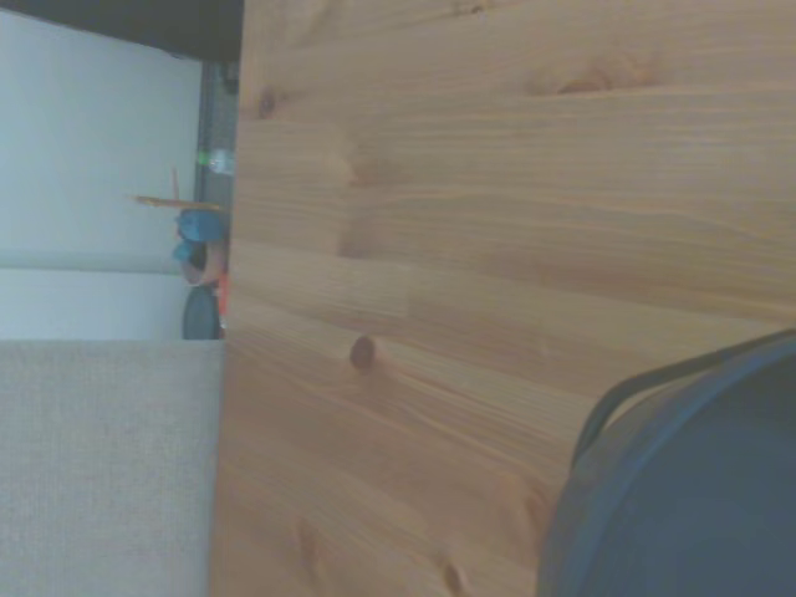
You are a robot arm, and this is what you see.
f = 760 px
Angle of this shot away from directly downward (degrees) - 50 deg
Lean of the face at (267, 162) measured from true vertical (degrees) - 90 deg
